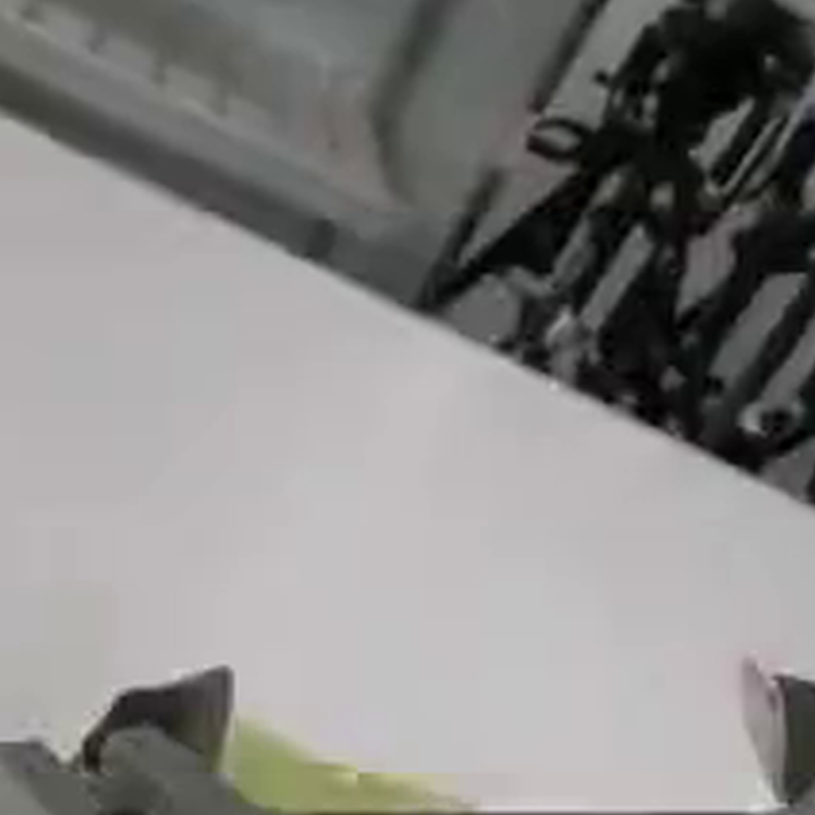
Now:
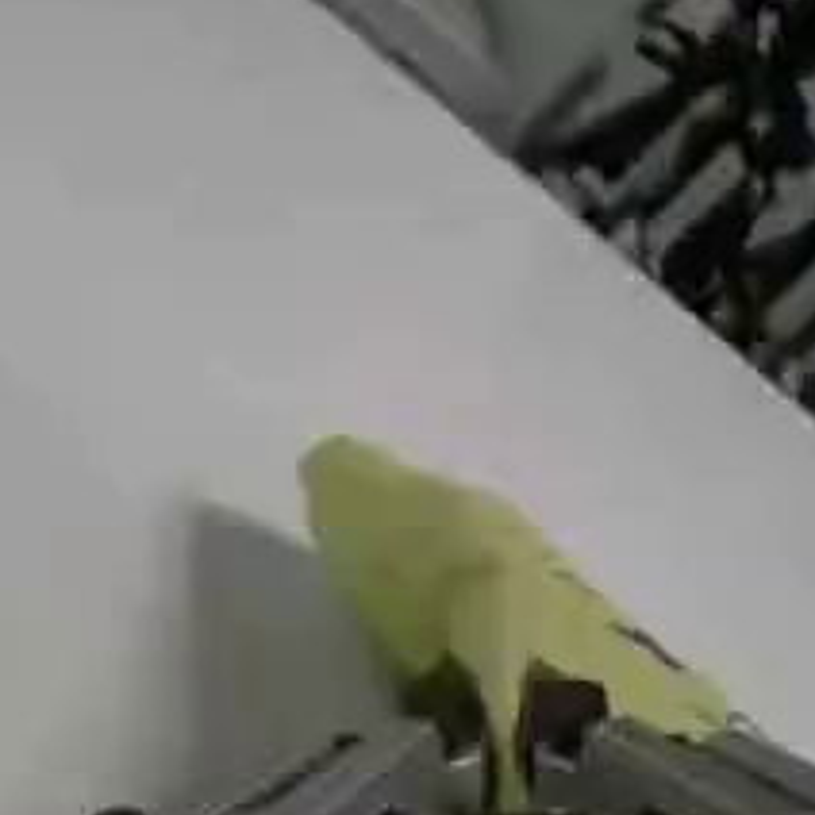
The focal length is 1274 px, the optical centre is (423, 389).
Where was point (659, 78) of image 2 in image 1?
[560, 173]
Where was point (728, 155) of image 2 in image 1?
[638, 232]
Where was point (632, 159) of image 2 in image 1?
[557, 249]
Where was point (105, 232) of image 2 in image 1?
[39, 492]
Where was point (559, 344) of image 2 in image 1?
[475, 472]
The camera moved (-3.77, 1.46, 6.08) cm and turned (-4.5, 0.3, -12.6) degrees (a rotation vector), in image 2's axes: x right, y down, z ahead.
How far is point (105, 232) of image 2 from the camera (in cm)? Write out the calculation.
In image 1: (39, 492)
Lens distortion: small
Without the rotation = (39, 492) rotated by (4.5, -0.3, 12.6) degrees = (30, 306)
Parallax in x = 30 - 105 = -75 px
Pixels from centre = 30 - 423 = -393 px
Depth = (focal length * move right - pixels from centre * move ahead) / parallax = (1274 * (-3.77) - (-393) * 6.08) / (-75) = (-4802.98 - (-2389.44)) / (-75) = -2413.54 / (-75) = 32.2 cm
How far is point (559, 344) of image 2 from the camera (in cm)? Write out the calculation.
In image 1: (475, 472)
Lens distortion: small
Without the rotation = (475, 472) rotated by (4.5, -0.3, 12.6) degrees = (460, 381)
Parallax in x = 460 - 559 = -99 px
Pixels from centre = 460 - 423 = 37 px
Depth = (focal length * move right - pixels from centre * move ahead) / parallax = (1274 * (-3.77) - 37 * 6.08) / (-99) = (-4802.98 - 224.96) / (-99) = -5027.94 / (-99) = 50.8 cm
